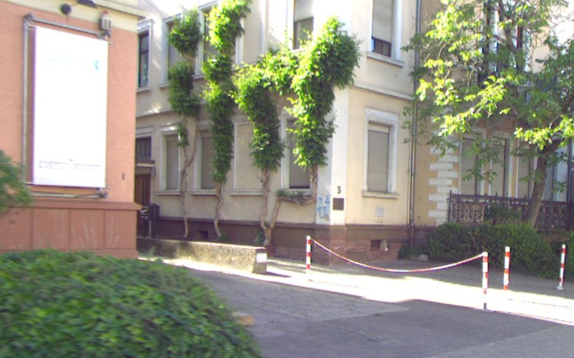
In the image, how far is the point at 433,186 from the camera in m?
17.9

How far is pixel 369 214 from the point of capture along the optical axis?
1719 centimetres

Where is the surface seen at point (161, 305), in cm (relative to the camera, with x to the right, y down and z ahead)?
(-106, 103, 550)

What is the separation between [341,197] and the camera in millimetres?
16272

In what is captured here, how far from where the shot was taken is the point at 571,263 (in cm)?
1552

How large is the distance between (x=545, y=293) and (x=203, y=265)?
7.67 m

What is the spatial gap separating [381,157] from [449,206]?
230 centimetres

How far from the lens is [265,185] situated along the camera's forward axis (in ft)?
59.2

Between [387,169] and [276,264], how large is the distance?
4.40 metres

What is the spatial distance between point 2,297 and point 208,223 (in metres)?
15.1

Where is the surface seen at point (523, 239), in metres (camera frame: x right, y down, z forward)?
(5.70, 1.39, 14.95)

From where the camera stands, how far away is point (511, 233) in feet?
49.9

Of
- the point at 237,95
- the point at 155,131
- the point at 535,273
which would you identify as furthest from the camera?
the point at 155,131

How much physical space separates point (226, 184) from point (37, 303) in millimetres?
14535

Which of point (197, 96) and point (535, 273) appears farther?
point (197, 96)

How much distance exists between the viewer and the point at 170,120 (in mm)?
22469

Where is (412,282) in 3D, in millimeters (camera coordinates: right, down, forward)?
(2600, 2053, 12982)

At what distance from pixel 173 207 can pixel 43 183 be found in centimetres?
1066

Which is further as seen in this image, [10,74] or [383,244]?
[383,244]

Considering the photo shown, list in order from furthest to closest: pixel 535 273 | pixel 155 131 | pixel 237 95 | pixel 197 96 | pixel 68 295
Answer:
1. pixel 155 131
2. pixel 197 96
3. pixel 237 95
4. pixel 535 273
5. pixel 68 295

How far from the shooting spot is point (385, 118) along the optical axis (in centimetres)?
1767

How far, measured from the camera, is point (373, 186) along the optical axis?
57.5ft

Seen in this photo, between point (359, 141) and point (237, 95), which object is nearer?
point (359, 141)
